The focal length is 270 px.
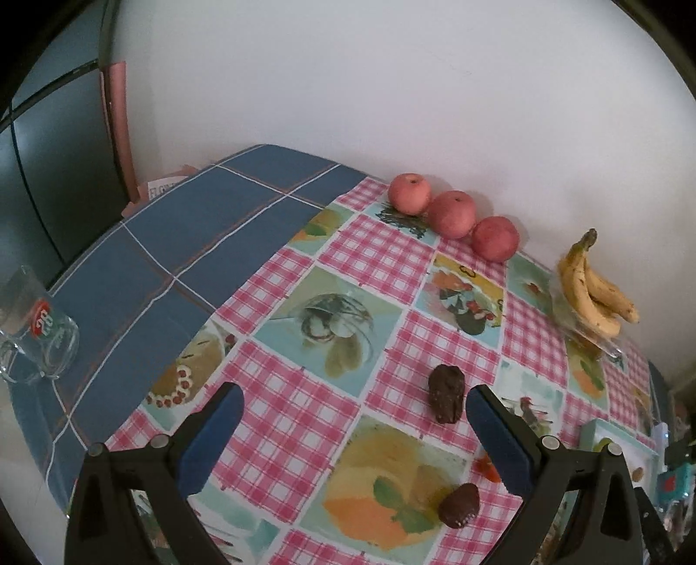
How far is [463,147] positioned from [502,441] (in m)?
0.443

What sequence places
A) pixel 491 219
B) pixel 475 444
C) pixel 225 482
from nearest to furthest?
1. pixel 225 482
2. pixel 475 444
3. pixel 491 219

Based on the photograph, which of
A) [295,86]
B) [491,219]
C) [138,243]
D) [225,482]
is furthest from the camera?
[295,86]

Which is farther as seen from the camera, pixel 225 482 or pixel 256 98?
pixel 256 98

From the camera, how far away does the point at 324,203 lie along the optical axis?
387mm

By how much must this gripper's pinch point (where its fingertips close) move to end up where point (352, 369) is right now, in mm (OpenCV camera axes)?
(0, 23, 109)

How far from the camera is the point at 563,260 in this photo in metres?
0.313

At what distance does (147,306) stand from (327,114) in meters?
0.452

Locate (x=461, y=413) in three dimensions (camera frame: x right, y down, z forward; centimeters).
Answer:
(9.8, 9.8, 21.4)

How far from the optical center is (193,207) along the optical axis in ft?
1.107

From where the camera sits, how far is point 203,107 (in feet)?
1.622

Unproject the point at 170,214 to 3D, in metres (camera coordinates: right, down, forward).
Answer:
(-0.278, -0.140, 0.322)

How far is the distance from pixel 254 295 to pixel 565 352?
0.417m

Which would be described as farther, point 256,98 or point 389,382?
point 256,98

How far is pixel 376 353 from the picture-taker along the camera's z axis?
253 millimetres

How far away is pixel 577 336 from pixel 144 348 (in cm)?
58.0

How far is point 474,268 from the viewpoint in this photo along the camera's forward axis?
35.7 centimetres

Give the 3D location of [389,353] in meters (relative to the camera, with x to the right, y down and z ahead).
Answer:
(0.036, 0.046, 0.256)

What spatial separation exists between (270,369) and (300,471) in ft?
0.304

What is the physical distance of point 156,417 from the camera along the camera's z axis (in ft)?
0.569

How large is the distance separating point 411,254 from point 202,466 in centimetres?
32.7

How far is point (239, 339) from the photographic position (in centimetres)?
23.5

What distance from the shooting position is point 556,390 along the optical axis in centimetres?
25.2

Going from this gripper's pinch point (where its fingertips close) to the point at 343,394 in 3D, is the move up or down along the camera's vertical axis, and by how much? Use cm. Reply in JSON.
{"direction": "down", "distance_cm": 4.2}

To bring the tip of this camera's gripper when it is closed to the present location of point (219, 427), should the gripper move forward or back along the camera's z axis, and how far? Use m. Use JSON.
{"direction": "back", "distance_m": 0.051}

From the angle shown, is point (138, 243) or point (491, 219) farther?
point (491, 219)

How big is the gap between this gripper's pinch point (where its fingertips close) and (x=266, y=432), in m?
0.115
